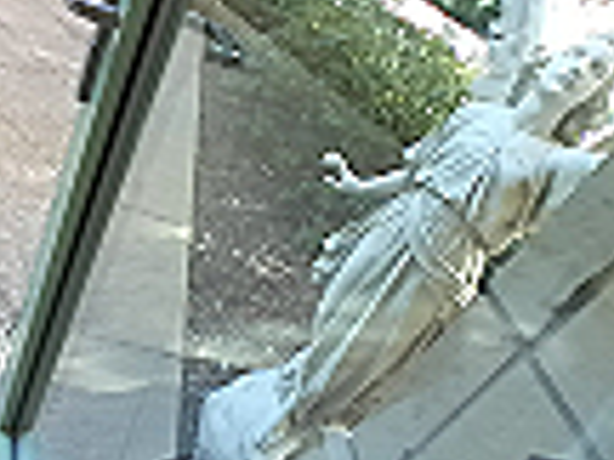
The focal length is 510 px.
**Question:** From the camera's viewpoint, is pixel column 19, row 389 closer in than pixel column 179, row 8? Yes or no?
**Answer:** no

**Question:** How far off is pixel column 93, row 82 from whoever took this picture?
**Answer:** about 27.5 inches

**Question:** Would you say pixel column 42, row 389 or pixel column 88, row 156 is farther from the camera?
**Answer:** pixel column 42, row 389

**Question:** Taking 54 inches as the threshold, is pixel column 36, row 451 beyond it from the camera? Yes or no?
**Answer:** no

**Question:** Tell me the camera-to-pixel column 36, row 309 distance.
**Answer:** about 34.6 inches

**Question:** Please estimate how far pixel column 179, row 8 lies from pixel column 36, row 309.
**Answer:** about 22.8 inches

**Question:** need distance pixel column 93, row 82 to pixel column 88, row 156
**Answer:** about 4.0 inches

